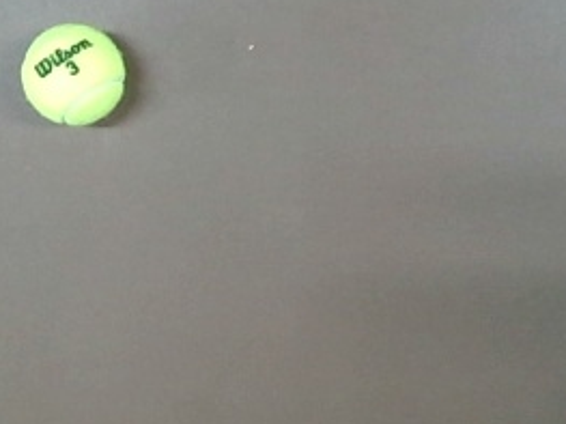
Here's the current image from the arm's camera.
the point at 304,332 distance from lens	62 cm.
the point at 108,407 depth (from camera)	63 cm.
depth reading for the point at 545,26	59 cm.
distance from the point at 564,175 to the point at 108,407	38 cm.
